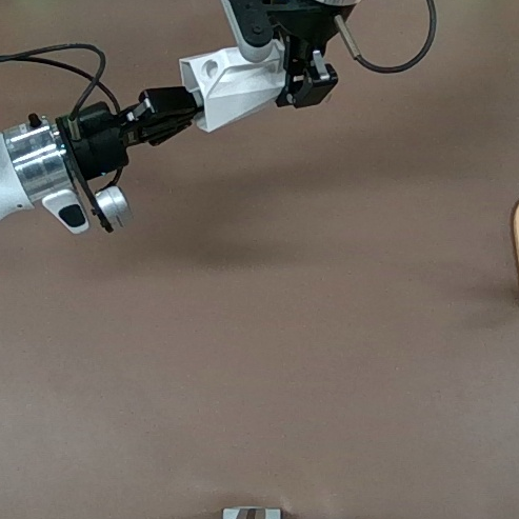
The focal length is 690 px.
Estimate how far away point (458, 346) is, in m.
1.045
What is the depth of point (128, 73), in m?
1.227
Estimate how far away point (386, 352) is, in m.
1.045
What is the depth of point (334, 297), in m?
1.076
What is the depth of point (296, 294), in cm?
108.1
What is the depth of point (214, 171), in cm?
116.0
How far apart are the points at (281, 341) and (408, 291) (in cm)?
21.5
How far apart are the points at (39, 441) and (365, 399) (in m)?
0.487
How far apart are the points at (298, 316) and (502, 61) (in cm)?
58.6
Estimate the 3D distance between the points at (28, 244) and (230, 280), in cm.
33.4
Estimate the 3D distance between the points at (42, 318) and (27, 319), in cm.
2.3
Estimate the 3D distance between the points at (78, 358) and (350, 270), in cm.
44.4
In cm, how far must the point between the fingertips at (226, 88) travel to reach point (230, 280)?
41.6
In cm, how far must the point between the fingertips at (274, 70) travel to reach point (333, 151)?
43.0
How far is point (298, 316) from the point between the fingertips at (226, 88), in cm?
44.2
